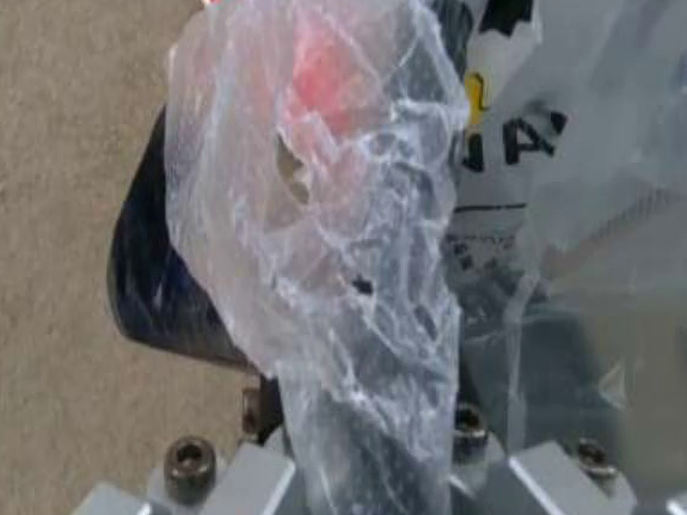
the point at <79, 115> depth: 17.9 inches
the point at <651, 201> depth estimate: 9.4 inches
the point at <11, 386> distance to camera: 15.6 inches
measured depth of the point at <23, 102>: 17.5 inches
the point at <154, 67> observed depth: 18.9 inches
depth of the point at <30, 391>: 15.7 inches
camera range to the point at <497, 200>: 8.4 inches
